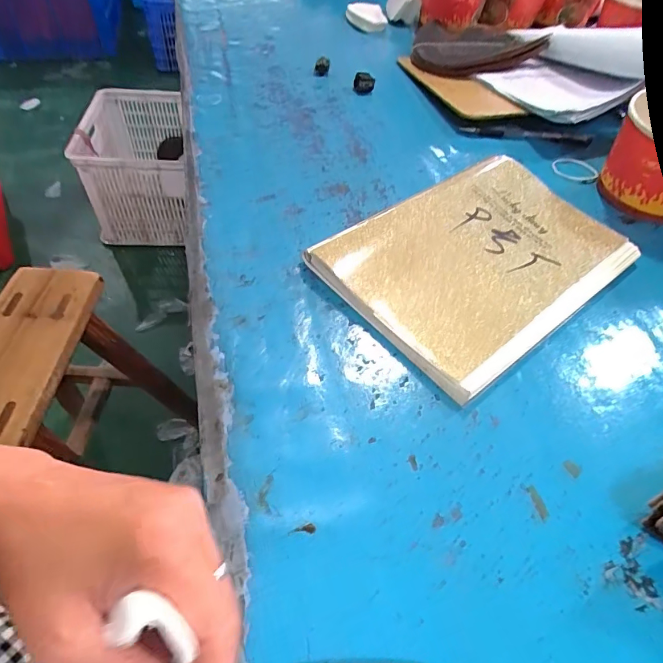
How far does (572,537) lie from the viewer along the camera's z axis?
0.843 feet

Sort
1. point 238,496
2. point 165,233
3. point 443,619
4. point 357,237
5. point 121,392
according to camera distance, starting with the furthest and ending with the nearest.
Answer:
point 165,233 → point 121,392 → point 357,237 → point 238,496 → point 443,619

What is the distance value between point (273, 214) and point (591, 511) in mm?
340

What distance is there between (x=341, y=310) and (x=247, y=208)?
15.6 cm

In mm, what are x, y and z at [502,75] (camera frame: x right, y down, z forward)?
(242, -362, 634)

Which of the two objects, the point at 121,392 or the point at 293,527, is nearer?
the point at 293,527

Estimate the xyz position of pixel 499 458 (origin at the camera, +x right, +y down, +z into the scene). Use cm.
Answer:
(10.6, 8.0, 28.4)

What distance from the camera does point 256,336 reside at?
0.333m

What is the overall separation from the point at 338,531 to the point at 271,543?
0.037 metres

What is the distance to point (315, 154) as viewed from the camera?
0.503 meters

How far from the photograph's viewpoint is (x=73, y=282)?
2.378 ft

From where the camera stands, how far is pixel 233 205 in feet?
1.421

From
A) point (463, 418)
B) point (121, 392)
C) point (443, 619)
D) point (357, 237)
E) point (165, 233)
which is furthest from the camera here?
point (165, 233)

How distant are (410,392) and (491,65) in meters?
0.573

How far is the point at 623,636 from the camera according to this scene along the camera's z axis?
0.747ft

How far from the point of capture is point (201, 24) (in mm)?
780

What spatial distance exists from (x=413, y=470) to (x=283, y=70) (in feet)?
1.975

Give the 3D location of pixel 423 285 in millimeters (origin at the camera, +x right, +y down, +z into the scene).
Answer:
(74, -37, 360)

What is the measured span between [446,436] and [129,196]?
1.540 metres

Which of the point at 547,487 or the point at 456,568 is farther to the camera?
the point at 547,487

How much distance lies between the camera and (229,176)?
18.59 inches

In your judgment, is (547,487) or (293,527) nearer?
(293,527)

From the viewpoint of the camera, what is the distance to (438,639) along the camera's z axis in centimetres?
22.1
